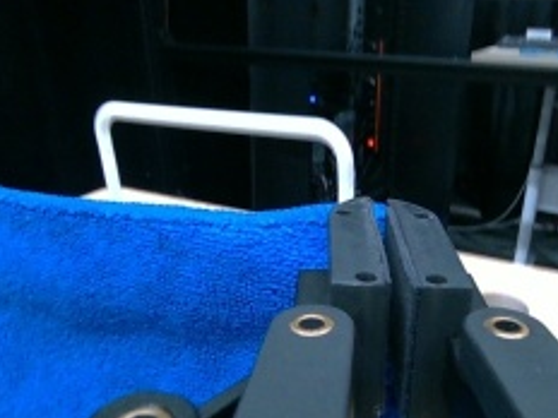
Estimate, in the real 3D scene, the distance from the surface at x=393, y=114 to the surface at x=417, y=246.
2.06 metres.
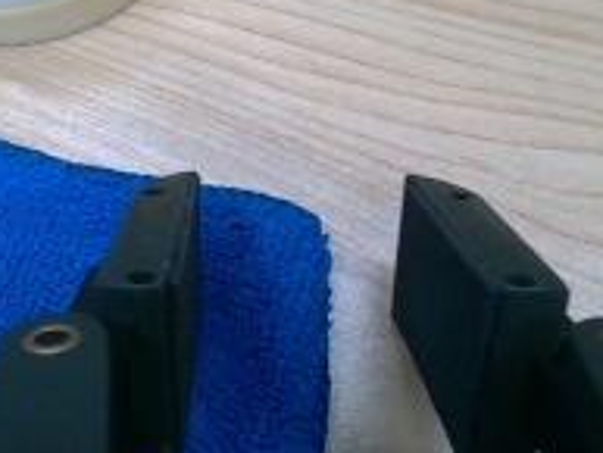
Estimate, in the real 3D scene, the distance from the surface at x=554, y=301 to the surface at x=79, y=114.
0.09 metres.
